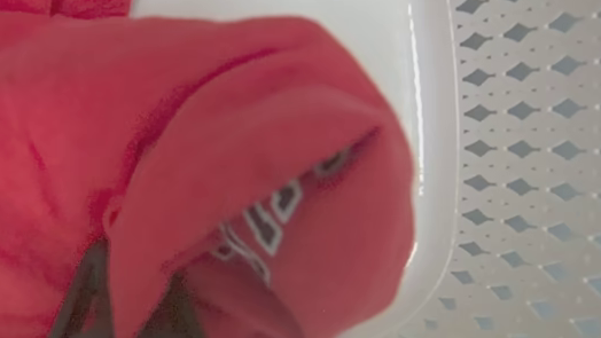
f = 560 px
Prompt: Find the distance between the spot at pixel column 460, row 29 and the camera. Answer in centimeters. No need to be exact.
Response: It's roughly 24 centimeters from the lens.

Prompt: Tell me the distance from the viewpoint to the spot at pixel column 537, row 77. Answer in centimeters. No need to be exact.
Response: About 21 centimeters from the camera.

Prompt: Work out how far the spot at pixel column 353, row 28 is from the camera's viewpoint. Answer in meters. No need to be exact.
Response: The spot at pixel column 353, row 28 sits about 0.24 meters away.

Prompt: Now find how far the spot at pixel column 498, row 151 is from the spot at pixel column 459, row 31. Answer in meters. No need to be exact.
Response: roughly 0.05 meters

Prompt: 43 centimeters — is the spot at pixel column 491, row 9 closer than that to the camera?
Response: Yes.

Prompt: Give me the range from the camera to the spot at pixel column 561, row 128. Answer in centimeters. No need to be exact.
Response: 21 centimeters.

